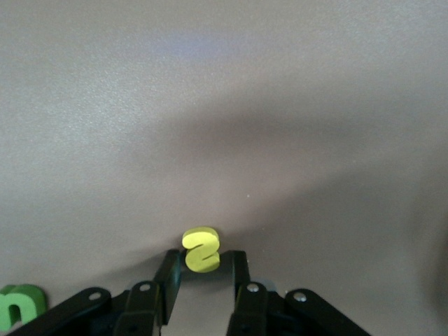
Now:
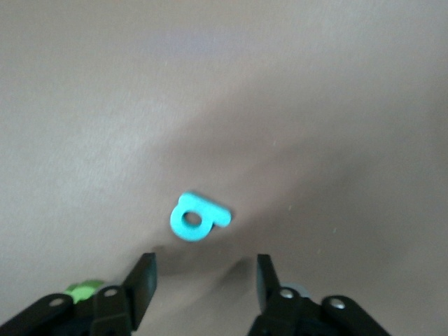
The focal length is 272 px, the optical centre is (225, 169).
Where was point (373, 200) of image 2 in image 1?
[334, 272]
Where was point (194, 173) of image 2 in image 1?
[160, 205]
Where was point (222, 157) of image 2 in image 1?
[193, 195]
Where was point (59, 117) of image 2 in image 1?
[27, 112]
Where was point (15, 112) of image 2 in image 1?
out of view
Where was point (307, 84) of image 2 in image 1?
[300, 142]
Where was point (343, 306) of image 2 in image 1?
on the gripper
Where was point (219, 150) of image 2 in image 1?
[191, 188]
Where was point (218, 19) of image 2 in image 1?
[223, 49]
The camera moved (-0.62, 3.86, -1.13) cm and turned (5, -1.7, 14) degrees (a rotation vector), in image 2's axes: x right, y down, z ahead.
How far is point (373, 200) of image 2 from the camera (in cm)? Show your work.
In image 1: (334, 272)
Lens distortion: small
Without the rotation = (334, 272) rotated by (-5, 1.7, -14) degrees = (373, 269)
Shift in y = 269 − 200 = 69 px
Pixels from centre = 269 − 169 = 100 px
Depth = (focal length × move down − pixels from centre × move ahead) / shift = (272 × 3.86 − 100 × (-1.13)) / 69 = (1049.92 − (-113)) / 69 = 1162.92 / 69 = 16.9 cm
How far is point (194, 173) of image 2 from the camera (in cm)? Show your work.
In image 1: (160, 205)
Lens distortion: small
Without the rotation = (160, 205) rotated by (-5, 1.7, -14) degrees = (181, 243)
Shift in y = 243 − 173 = 70 px
Pixels from centre = 243 − 169 = 74 px
Depth = (focal length × move down − pixels from centre × move ahead) / shift = (272 × 3.86 − 74 × (-1.13)) / 70 = (1049.92 − (-83.62)) / 70 = 1133.54 / 70 = 16.2 cm
